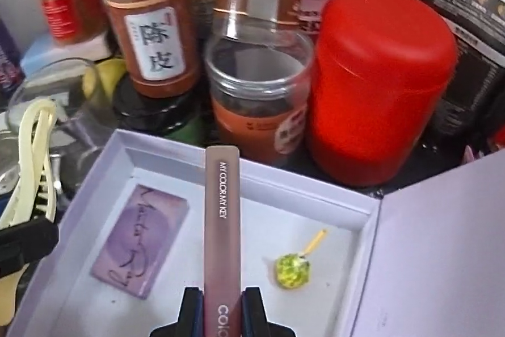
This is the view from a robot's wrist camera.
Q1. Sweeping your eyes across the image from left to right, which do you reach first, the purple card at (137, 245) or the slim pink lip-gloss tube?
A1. the purple card

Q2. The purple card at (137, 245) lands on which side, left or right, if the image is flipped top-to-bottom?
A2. left

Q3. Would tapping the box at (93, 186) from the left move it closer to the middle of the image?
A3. yes

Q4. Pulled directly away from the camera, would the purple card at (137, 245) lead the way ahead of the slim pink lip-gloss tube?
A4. yes

